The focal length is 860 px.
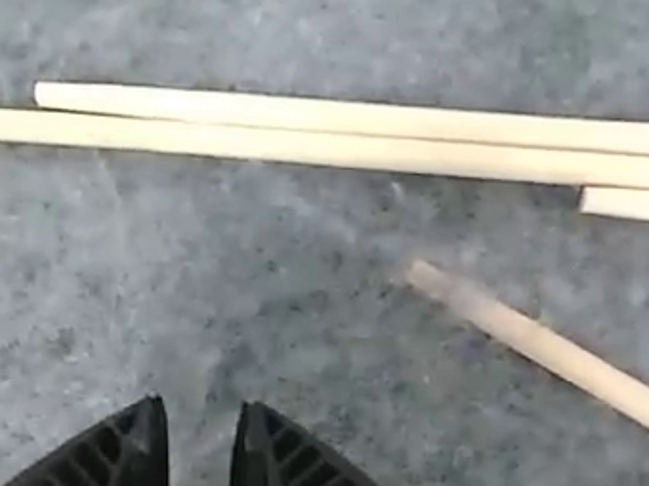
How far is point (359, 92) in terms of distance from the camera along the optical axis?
0.510 ft

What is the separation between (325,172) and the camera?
0.15 meters

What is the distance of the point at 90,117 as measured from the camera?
0.501 feet

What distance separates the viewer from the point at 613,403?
0.474 ft

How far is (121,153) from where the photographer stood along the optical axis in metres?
0.15

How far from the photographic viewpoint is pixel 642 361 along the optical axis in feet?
0.48

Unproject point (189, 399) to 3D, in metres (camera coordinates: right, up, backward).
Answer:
(-0.023, -0.027, -0.146)

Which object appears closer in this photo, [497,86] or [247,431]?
[247,431]

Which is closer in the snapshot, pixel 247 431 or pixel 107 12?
pixel 247 431

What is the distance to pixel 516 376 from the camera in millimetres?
147

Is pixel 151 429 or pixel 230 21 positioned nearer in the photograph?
pixel 151 429

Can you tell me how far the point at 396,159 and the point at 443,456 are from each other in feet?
0.17

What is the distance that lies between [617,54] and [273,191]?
0.208ft

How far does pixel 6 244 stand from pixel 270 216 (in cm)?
4.8

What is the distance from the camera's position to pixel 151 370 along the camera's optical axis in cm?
14.7

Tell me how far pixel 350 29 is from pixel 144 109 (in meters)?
0.04

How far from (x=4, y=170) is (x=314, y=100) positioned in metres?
0.06

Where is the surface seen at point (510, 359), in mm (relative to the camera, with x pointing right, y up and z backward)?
(31, -20, -147)

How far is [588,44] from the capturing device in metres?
0.16

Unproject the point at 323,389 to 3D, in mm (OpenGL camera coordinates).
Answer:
(0, -25, -146)
